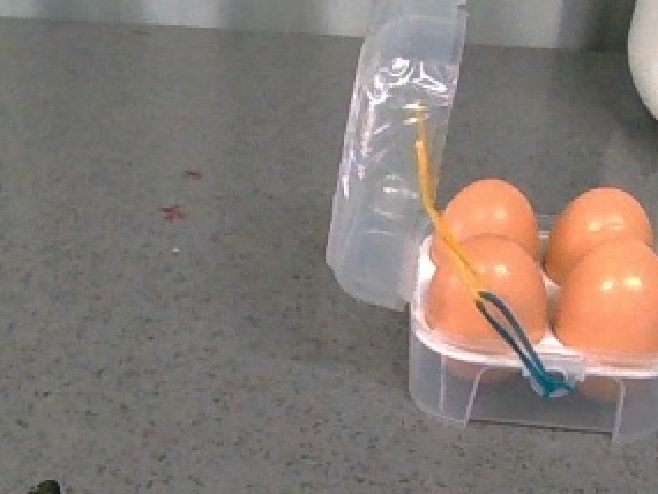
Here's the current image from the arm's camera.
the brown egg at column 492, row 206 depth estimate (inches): 14
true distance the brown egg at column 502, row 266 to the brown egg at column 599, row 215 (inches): 2
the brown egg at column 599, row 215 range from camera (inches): 14
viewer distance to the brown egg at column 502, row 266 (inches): 12
